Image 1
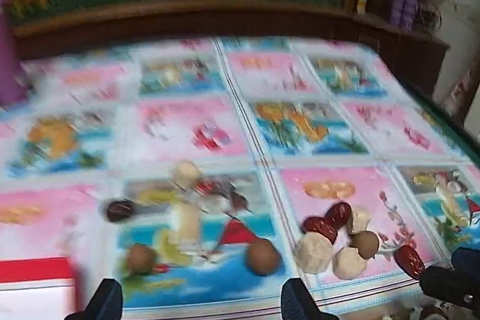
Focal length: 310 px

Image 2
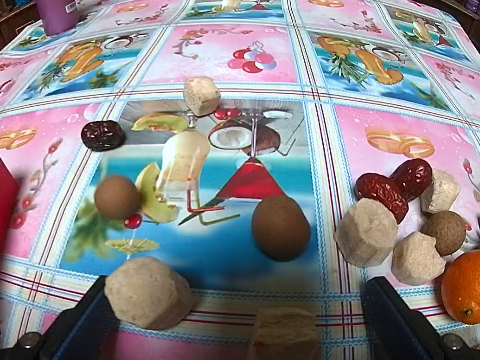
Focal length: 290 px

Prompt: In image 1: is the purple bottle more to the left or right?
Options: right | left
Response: right

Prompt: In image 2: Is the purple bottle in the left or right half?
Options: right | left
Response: left

